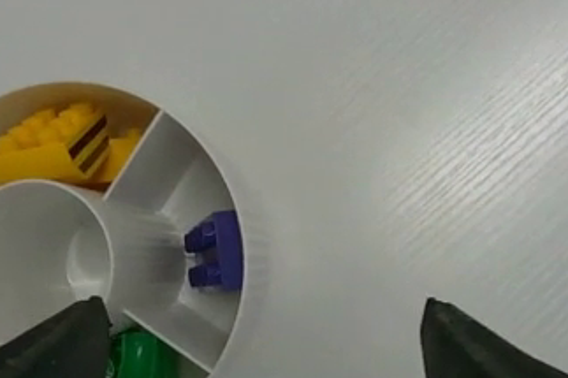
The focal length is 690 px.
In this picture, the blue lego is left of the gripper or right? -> Left.
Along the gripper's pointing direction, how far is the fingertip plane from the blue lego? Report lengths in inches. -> 3.6 in.
